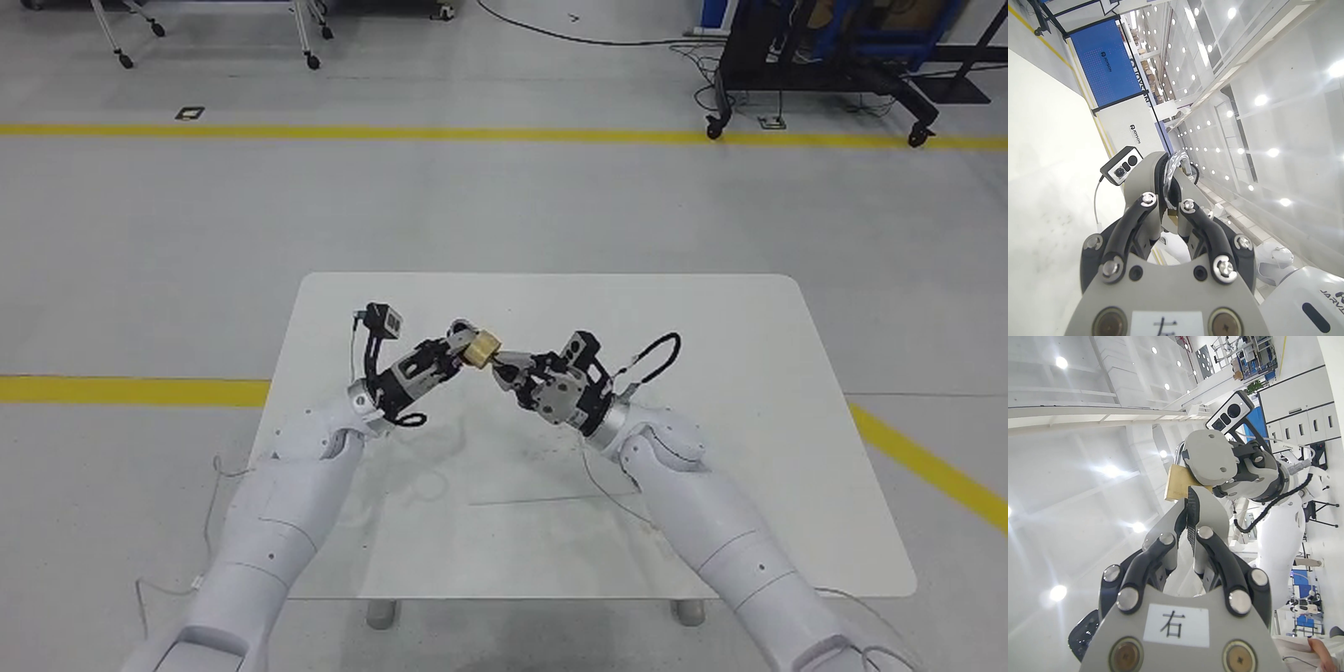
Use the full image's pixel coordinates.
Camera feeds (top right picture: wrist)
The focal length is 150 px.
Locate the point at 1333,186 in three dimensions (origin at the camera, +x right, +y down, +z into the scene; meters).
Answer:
(4.444, 0.509, 4.135)

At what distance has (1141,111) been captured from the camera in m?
2.977

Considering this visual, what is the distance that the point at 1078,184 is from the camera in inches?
14.64

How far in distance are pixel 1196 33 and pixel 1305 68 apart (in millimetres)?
4191

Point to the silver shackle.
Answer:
(1176, 163)

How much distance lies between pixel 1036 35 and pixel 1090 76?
116.3cm

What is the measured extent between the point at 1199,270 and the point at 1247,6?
647.4cm

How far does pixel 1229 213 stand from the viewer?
7.100 meters

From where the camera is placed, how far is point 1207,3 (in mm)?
4910

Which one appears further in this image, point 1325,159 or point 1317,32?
point 1325,159

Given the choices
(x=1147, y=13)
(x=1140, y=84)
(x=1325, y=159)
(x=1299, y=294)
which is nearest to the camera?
(x=1299, y=294)

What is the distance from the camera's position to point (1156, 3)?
8.630 ft

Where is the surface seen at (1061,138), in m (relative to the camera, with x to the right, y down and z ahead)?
(-0.288, -0.074, 0.363)

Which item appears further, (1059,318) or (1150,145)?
(1150,145)

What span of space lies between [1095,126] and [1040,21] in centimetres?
220.0

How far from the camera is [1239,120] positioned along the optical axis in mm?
6176

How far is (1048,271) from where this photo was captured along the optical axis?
207 millimetres

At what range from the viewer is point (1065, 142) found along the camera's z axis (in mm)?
377
